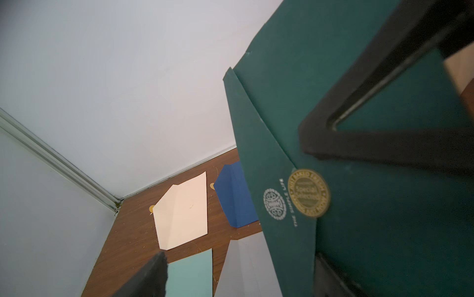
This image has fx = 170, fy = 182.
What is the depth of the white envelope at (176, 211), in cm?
47.2
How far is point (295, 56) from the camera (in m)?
0.095
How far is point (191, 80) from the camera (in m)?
0.491
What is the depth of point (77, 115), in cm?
50.9
